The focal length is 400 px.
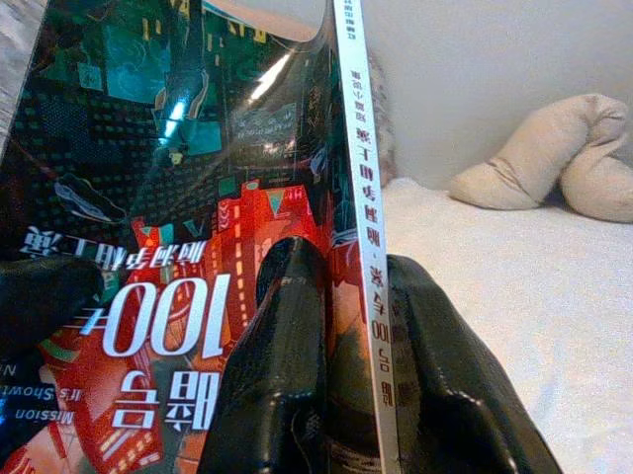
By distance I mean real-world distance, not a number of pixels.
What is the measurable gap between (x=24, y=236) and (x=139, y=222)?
1.40 inches

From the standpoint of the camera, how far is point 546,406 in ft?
1.29

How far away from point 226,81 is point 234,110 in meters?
0.01

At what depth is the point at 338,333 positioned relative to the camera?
3.02 inches

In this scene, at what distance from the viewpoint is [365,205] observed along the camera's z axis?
0.08 m

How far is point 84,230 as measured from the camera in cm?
13.5

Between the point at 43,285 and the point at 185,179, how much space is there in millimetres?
53

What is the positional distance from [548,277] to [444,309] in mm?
702

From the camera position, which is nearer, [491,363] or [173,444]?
[491,363]

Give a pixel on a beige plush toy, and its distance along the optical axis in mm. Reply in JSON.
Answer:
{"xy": [554, 147], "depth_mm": 1006}

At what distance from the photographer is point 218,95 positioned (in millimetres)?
139

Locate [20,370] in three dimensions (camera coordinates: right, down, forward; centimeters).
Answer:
(-9.0, 4.2, 12.2)

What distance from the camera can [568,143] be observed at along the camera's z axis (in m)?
0.99

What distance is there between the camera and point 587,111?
0.98 m

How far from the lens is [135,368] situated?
12.0cm

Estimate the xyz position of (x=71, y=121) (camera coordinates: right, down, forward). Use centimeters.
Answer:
(-8.0, -3.7, 13.2)

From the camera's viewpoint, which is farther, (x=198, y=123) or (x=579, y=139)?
(x=579, y=139)

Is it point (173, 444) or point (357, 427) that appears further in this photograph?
point (173, 444)
